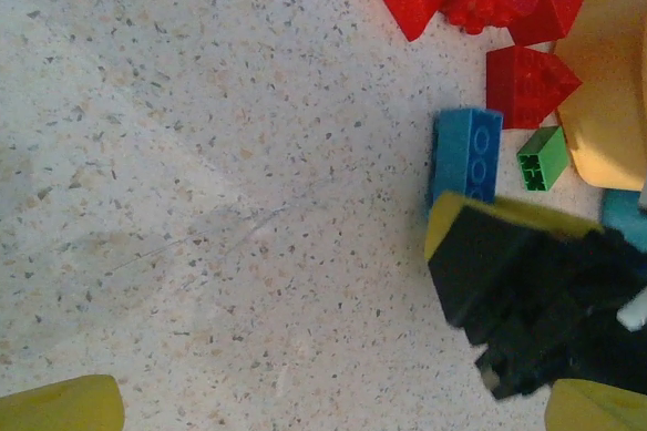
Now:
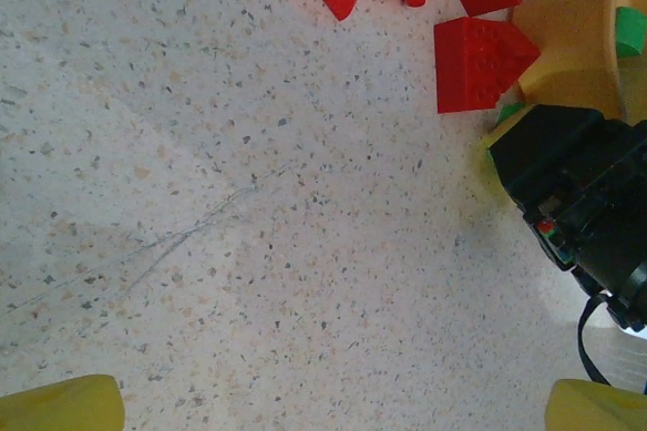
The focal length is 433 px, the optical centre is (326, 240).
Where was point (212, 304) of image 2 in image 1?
[289, 278]
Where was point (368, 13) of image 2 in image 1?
[432, 37]
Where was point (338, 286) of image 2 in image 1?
[392, 278]
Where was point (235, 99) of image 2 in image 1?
[322, 100]
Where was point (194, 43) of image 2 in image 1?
[295, 50]
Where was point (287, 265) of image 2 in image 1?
[352, 252]
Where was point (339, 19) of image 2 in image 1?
[409, 40]
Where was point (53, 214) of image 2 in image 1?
[177, 181]
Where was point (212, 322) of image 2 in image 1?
[287, 295]
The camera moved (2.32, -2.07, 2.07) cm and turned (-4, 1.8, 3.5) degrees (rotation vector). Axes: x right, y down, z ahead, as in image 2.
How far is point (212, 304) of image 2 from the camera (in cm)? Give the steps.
In image 1: (289, 278)
Lens distortion: small
Without the rotation = (289, 278) rotated by (4, -1.8, -3.5) degrees = (277, 250)
Parallax in x = 277 - 212 = 65 px
Pixels from centre = 277 - 326 = -49 px
Depth = (focal length * move right - pixels from centre * move ahead) / parallax = (433 * 2.32 - (-49) * 2.07) / 65 = (1004.56 - (-101.43)) / 65 = 1105.99 / 65 = 17.0 cm
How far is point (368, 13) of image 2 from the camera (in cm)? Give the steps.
In image 1: (432, 37)
Lens distortion: small
Without the rotation = (432, 37) rotated by (4, -1.8, -3.5) degrees = (407, -6)
Parallax in x = 407 - 368 = 39 px
Pixels from centre = 407 - 326 = 81 px
Depth = (focal length * move right - pixels from centre * move ahead) / parallax = (433 * 2.32 - 81 * 2.07) / 39 = (1004.56 - 167.67) / 39 = 836.89 / 39 = 21.5 cm
